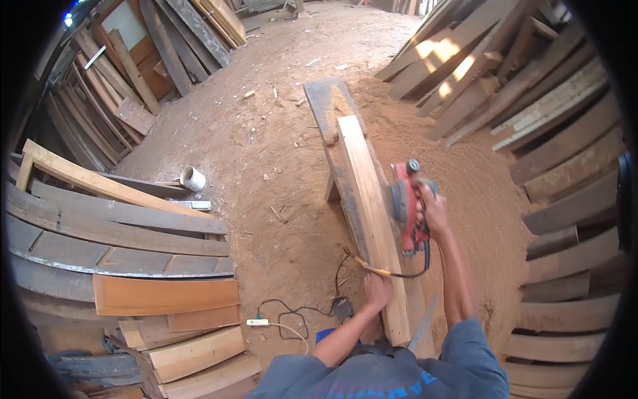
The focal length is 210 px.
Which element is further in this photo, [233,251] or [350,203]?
[233,251]

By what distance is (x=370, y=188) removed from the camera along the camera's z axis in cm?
63.4

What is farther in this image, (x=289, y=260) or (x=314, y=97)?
(x=289, y=260)

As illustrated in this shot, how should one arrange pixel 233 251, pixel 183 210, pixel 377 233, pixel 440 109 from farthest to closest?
pixel 233 251 → pixel 183 210 → pixel 440 109 → pixel 377 233

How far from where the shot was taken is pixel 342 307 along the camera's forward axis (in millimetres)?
1231

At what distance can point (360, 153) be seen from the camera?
0.66 meters

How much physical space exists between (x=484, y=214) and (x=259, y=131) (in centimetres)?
180.4

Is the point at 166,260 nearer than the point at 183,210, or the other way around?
the point at 166,260

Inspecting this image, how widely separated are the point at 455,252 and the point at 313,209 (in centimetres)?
110.3

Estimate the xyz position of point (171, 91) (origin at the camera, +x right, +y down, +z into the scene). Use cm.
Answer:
(-212.5, -160.3, 204.9)

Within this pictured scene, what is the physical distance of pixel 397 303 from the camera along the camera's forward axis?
529mm

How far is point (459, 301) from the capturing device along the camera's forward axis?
1.075 feet

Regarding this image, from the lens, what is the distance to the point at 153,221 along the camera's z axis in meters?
0.90

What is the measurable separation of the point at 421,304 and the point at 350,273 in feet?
2.28

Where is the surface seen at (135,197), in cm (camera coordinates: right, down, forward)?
(-100.4, -2.8, 77.8)

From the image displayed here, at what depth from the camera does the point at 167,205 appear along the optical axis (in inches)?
42.48

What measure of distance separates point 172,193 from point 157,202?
57.5 centimetres

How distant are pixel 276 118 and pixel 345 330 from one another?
5.777 feet

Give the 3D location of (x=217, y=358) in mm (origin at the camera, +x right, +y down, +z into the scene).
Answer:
(-642, 982, 889)

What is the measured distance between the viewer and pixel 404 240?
0.53 meters

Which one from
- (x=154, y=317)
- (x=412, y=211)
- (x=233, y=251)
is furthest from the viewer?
(x=233, y=251)

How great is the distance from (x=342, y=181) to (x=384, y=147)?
0.88 m

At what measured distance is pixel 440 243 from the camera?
41.0 centimetres
